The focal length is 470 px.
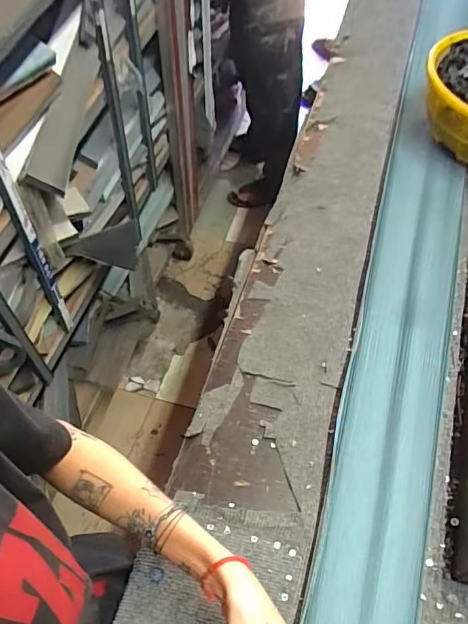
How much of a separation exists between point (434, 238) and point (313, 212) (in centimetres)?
17.1

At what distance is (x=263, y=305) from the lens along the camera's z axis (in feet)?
2.08

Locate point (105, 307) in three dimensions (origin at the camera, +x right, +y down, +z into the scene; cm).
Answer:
(-39.9, 3.2, 155.3)

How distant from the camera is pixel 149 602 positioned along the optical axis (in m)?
0.37

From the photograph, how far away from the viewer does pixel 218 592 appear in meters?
0.31

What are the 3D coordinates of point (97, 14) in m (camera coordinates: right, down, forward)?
(-0.272, -0.531, 1.197)

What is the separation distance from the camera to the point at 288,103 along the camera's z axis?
1.94m

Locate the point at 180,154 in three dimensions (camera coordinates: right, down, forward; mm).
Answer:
(-163, -420, 1724)

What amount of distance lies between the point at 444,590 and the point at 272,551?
6.56 inches

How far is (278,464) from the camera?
475mm

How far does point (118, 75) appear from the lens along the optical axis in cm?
130.0

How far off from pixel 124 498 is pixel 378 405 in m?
0.28

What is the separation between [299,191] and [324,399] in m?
0.35

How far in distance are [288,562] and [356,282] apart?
0.38m

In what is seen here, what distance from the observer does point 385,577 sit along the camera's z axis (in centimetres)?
37.0

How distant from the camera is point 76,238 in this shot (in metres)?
1.13

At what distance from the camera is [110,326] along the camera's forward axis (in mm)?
1559

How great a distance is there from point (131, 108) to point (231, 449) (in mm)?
1112
